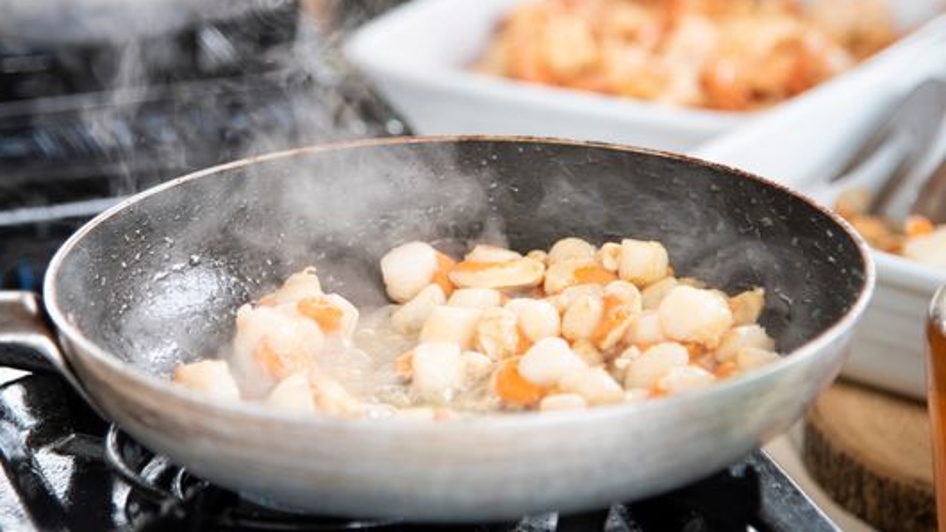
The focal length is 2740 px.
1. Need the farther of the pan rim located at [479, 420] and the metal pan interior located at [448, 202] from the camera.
metal pan interior
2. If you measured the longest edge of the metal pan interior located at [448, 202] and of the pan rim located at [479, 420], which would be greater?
metal pan interior
